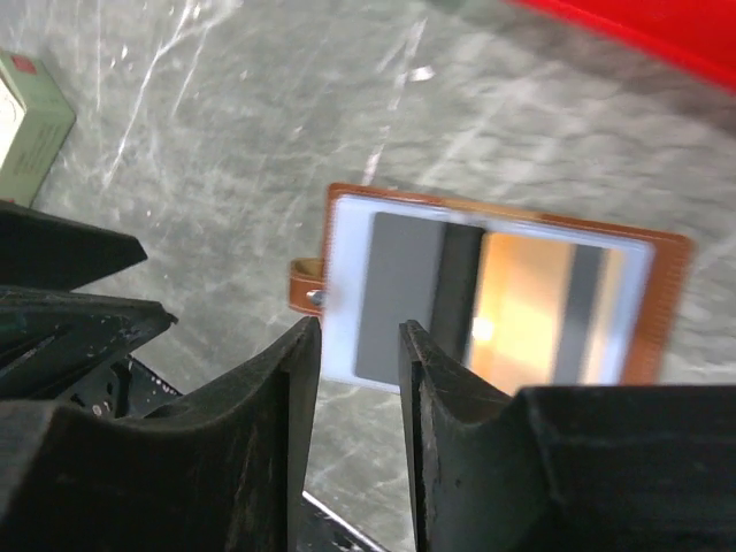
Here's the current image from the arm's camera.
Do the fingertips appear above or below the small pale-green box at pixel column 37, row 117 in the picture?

below

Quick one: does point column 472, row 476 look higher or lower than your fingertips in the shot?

lower

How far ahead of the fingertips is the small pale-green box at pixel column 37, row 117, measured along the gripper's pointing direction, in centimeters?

19.0 cm

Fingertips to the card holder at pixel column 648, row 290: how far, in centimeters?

11.6 cm

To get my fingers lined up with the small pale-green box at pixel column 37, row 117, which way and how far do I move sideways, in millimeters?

left: 227 mm

